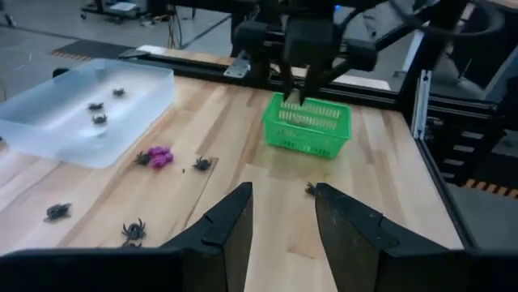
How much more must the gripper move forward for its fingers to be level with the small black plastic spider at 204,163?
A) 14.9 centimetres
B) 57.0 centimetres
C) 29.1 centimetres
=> C
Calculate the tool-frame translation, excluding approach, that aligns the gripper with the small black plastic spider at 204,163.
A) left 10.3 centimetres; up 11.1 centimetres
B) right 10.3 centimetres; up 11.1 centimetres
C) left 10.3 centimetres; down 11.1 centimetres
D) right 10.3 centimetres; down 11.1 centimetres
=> C
